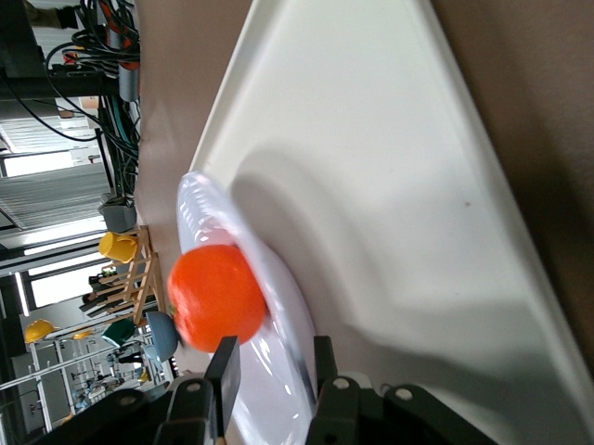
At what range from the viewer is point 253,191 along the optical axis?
0.237m

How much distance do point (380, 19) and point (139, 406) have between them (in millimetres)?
140

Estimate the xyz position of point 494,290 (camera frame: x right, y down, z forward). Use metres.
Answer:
(0.055, 0.019, 0.101)

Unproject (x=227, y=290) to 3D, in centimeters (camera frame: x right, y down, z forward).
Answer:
(-3.8, 3.6, 19.3)

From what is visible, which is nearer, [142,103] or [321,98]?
[321,98]

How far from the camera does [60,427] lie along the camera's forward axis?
0.097 meters

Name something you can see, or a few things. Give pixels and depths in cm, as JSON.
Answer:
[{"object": "orange", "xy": [215, 295], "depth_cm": 19.3}]

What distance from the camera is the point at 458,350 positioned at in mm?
118

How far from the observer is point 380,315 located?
15.1 cm

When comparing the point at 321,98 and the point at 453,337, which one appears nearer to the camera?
the point at 453,337

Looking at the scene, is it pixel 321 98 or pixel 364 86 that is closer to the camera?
pixel 364 86

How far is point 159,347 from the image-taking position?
0.880 m

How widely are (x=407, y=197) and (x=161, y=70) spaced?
0.387m

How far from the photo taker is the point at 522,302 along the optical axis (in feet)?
0.310

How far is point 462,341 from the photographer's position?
116 mm

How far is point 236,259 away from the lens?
0.200 metres

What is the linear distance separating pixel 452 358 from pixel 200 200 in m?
0.166

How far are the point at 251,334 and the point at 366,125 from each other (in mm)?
130
